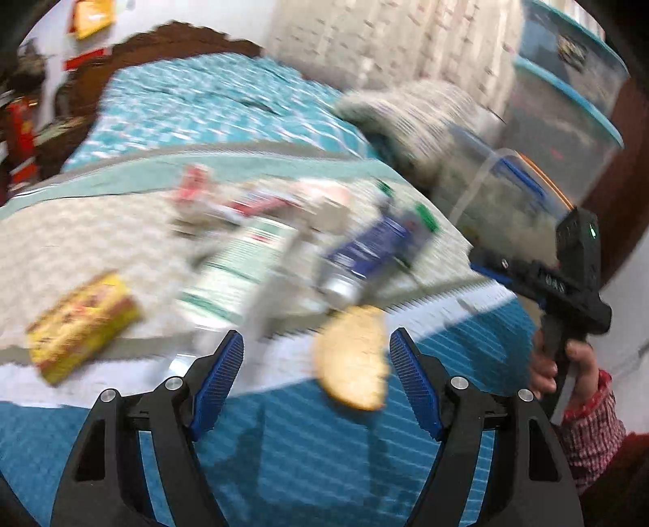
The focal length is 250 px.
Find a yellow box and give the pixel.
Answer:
(83,326)

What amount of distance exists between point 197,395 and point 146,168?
43.8 centimetres

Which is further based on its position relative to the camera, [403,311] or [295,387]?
[403,311]

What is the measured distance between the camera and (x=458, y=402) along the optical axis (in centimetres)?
6.3

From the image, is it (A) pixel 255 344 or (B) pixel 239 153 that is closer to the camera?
(A) pixel 255 344

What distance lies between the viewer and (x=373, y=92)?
65.0 cm

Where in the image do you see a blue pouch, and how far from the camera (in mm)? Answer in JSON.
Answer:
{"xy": [367, 251], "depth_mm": 240}

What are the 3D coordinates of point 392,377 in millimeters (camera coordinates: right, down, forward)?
(69, 97, 207)

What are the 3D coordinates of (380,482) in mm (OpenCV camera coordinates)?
(50, 165, 139)

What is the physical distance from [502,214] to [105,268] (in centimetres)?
77.7

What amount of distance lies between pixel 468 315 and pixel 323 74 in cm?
182.4

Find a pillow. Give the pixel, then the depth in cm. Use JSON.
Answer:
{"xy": [410, 118], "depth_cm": 57.5}

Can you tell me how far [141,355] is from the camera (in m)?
0.162

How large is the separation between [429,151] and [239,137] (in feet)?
1.668

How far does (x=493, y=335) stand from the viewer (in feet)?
0.896

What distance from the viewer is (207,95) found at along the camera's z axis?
35.56 inches

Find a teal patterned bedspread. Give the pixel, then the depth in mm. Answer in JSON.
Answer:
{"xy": [195, 110], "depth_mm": 724}

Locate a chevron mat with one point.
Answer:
(81, 235)

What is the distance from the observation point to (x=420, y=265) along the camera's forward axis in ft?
1.097

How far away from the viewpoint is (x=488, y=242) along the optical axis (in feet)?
1.817

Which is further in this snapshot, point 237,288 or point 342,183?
point 342,183

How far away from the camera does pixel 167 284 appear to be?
0.715 feet
